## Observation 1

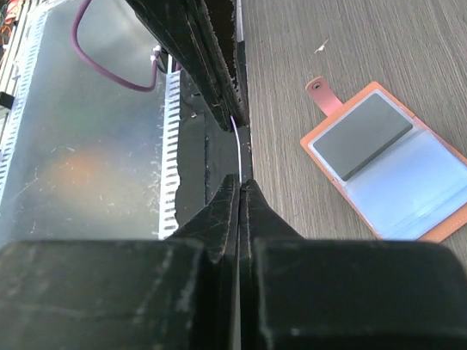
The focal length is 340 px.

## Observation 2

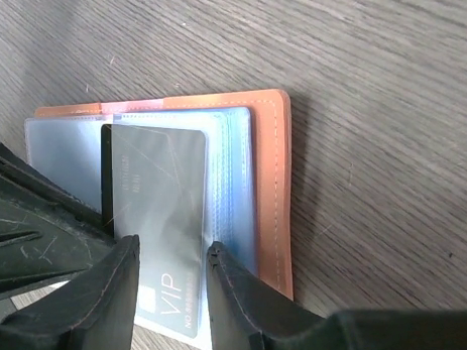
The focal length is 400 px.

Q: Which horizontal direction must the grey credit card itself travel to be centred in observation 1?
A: Left
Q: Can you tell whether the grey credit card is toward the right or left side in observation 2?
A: Left
